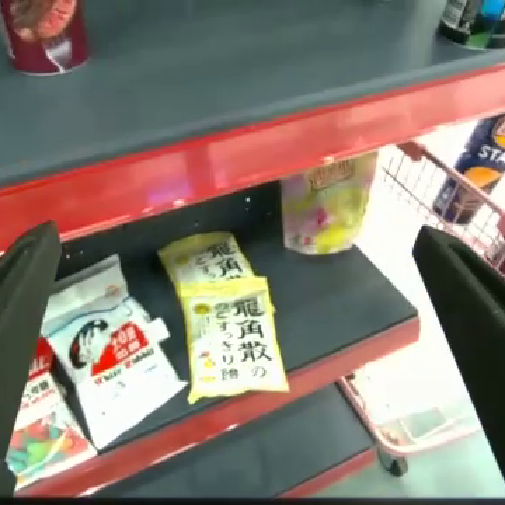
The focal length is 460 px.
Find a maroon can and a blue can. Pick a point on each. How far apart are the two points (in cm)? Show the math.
Maroon can: at (42, 23), depth ≈ 33.4 cm
Blue can: at (501, 133), depth ≈ 60.1 cm
Gap across the image ≈ 50.8 cm
Depth gap = 60.1 − 33.4 = 26.7 cm
Straight-line distance = √(gap across the image² + depth gap²) = √(50.8² + 26.7²) = 57.4 cm
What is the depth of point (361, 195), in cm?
75.2
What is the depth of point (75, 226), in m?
0.28
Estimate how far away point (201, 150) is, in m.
0.29
